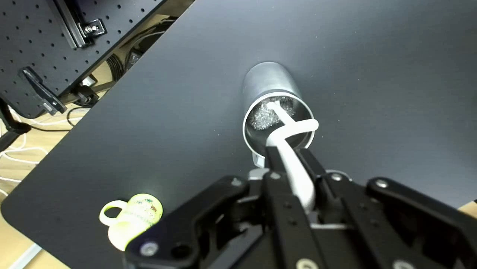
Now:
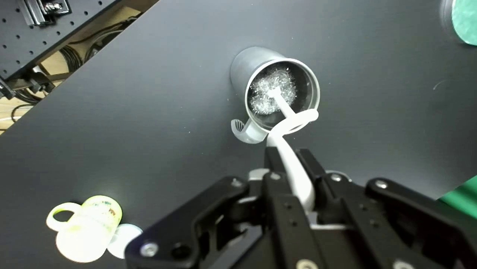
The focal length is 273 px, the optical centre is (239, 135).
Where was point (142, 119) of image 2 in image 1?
[174, 124]
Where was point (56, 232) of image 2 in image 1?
[107, 227]
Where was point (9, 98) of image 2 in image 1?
[61, 111]
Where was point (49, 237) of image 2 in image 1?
[102, 230]
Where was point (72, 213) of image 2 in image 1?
[120, 209]
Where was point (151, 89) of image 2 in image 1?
[180, 96]
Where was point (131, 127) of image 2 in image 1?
[165, 132]
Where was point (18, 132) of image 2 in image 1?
[71, 140]
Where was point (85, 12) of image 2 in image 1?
[119, 31]
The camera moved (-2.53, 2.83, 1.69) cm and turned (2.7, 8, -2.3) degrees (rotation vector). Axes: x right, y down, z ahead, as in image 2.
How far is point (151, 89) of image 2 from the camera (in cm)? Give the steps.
In image 1: (180, 96)
Lens distortion: small
Without the rotation = (180, 96) rotated by (-2.7, -8, 2.3) degrees = (141, 105)
Disparity in y = 105 - 89 = 16 px
Pixels from centre = 105 - 135 = -30 px
Depth = (focal length * move down - pixels from centre * move ahead) / disparity = (273 * 2.83 - (-30) * 1.69) / 16 = (772.59 - (-50.7)) / 16 = 823.29 / 16 = 51.5 cm
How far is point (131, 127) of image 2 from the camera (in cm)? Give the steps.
In image 1: (165, 132)
Lens distortion: small
Without the rotation = (165, 132) rotated by (-2.7, -8, 2.3) degrees = (122, 141)
Disparity in y = 141 - 127 = 14 px
Pixels from centre = 141 - 135 = 6 px
Depth = (focal length * move down - pixels from centre * move ahead) / disparity = (273 * 2.83 - 6 * 1.69) / 14 = (772.59 - 10.14) / 14 = 762.45 / 14 = 54.5 cm
